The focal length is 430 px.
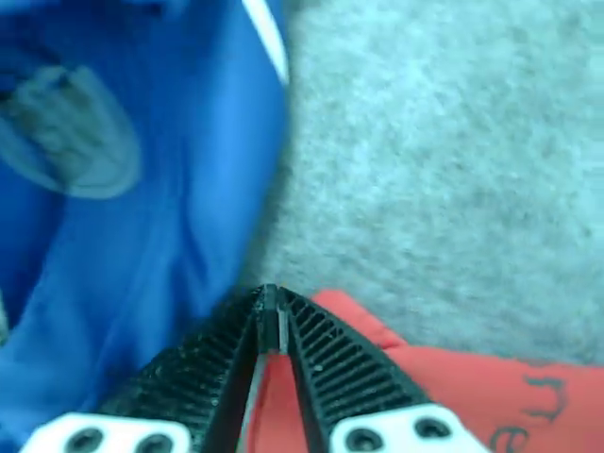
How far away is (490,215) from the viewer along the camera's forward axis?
13.2 cm

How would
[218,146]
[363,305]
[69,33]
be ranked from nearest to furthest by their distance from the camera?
1. [69,33]
2. [218,146]
3. [363,305]

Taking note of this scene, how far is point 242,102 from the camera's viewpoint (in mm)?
110

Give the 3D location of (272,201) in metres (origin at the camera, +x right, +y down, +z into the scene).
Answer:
(-0.006, -0.006, 0.129)

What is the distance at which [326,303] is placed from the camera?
129mm

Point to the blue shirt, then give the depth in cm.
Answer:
(114,189), 9.5 cm

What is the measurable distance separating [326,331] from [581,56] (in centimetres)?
11.3

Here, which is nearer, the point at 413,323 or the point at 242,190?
the point at 242,190

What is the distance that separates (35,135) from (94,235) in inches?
0.90

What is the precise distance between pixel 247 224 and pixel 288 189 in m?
0.021

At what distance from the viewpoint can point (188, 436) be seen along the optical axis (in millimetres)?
73

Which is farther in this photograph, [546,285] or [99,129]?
[546,285]

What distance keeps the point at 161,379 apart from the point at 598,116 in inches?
5.61

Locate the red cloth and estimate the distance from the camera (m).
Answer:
(453, 396), 0.121 m

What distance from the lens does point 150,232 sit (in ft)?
0.324

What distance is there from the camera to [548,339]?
13.6 centimetres

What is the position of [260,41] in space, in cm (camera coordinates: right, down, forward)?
(-0.8, -4.7, 11.1)

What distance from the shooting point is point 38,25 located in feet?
0.272

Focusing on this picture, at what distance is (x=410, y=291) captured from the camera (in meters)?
0.133
